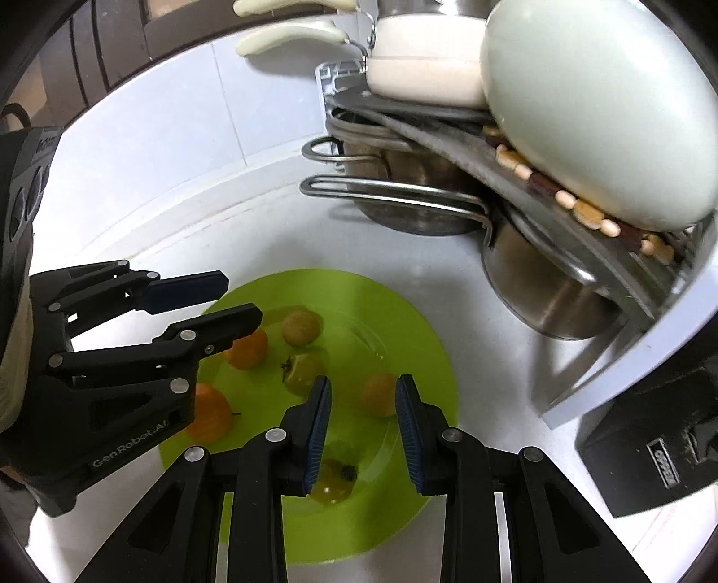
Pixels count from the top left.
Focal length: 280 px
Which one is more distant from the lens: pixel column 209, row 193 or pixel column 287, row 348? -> Pixel column 209, row 193.
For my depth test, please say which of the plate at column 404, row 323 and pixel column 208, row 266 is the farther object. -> Pixel column 208, row 266.
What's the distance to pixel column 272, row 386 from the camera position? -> 18.6 cm.
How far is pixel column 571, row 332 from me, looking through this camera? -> 17.7 cm.
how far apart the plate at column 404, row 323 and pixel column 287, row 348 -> 8.9 cm.
